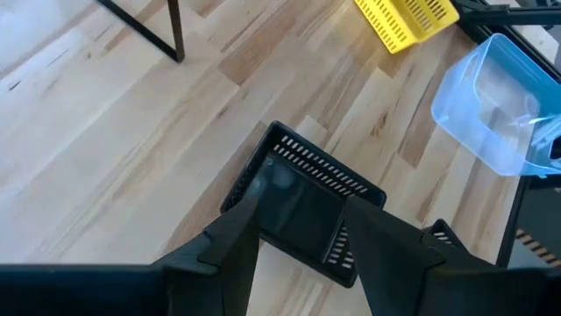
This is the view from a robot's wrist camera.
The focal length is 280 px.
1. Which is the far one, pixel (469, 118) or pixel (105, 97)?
pixel (469, 118)
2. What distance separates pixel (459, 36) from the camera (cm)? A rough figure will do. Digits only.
51
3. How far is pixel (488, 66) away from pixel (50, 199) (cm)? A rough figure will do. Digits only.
68
